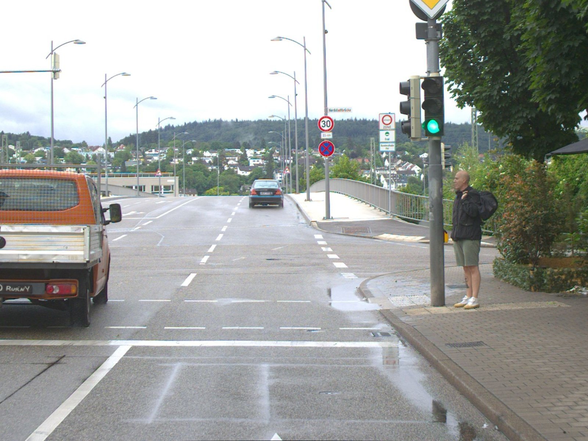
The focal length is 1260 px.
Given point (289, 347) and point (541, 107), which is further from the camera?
point (541, 107)

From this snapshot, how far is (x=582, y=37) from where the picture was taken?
55.7 feet

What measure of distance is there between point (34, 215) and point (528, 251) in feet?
27.8

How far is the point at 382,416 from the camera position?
920 cm

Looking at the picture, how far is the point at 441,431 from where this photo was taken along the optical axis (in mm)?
8472

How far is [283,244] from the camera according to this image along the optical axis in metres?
35.5

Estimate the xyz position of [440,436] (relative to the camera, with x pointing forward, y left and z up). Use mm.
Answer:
(8476, -984, -1439)

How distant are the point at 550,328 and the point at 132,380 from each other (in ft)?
17.2

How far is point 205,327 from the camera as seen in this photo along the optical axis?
1559 centimetres

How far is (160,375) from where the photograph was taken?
11.1 meters

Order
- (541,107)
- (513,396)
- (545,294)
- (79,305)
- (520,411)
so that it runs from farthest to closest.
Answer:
(541,107) → (545,294) → (79,305) → (513,396) → (520,411)

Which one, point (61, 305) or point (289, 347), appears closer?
point (289, 347)

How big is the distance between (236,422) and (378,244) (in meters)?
28.7

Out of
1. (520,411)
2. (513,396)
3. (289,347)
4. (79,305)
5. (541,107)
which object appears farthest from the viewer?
(541,107)

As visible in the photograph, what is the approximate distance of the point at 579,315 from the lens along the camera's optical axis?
15.2 m

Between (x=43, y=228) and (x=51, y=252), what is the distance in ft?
7.36

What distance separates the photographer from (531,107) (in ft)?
71.8

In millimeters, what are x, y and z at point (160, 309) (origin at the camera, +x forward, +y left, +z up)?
(17567, 1870, -1244)

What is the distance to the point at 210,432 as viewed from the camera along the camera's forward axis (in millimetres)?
8324

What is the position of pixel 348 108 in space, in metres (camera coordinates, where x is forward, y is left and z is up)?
(46.14, -2.02, 4.08)

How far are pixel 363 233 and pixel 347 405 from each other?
104 feet

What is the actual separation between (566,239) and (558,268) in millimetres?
633

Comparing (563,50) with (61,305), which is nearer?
(61,305)
